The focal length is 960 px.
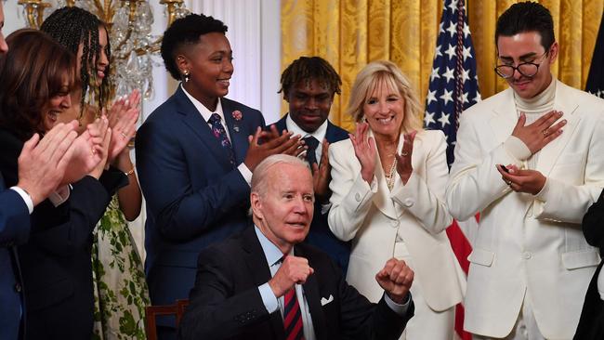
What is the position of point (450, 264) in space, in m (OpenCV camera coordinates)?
(0.62, 0.39, 4.03)

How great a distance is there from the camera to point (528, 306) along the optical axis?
358 cm

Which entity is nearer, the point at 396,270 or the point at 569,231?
the point at 396,270

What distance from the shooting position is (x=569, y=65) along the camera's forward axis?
6.26 meters

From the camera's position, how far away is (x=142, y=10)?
15.7ft

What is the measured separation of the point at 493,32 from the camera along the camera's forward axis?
6.21 meters

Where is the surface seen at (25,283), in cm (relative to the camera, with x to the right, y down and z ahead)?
(-78, 32, 272)

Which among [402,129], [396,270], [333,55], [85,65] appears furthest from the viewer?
[333,55]

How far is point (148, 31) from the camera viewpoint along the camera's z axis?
485 cm

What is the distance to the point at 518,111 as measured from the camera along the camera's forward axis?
3773 mm

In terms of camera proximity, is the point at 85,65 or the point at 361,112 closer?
the point at 85,65

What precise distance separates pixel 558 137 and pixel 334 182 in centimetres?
100

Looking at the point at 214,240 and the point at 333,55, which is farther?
the point at 333,55

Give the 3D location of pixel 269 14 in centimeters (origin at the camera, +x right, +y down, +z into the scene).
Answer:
(-20, -98, 608)

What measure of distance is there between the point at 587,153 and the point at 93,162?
1.89 meters

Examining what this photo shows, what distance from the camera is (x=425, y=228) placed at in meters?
4.00

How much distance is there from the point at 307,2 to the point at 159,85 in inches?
42.7

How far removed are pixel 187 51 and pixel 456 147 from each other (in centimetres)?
117

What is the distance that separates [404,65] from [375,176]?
2198 millimetres

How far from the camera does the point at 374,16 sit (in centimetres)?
611

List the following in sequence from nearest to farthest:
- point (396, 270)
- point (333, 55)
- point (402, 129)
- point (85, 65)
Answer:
point (396, 270) < point (85, 65) < point (402, 129) < point (333, 55)

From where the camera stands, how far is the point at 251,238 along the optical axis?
3.01 m

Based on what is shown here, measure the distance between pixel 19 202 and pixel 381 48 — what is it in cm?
404
